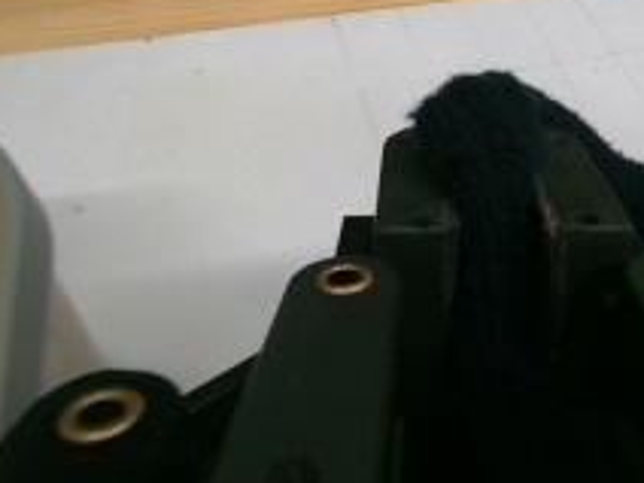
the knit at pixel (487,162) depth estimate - 9.7 centimeters
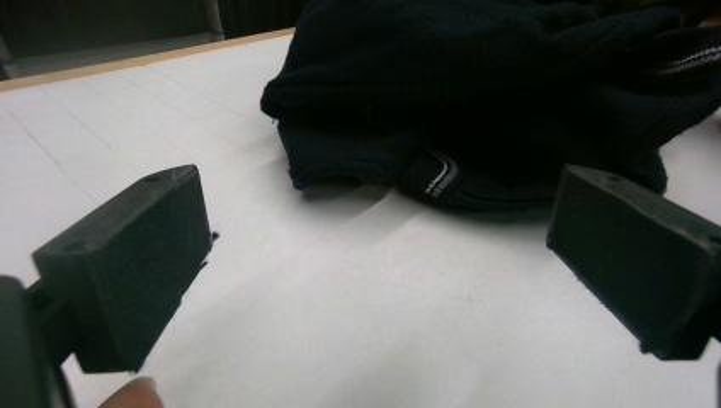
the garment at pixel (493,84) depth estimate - 18.3 centimeters
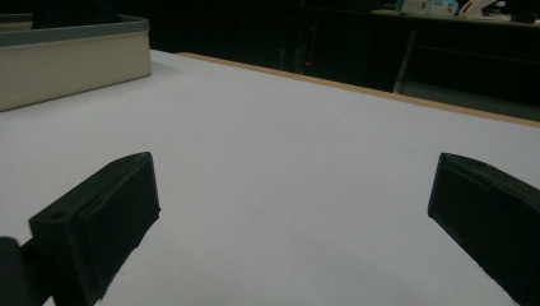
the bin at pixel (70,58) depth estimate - 36.9 centimeters
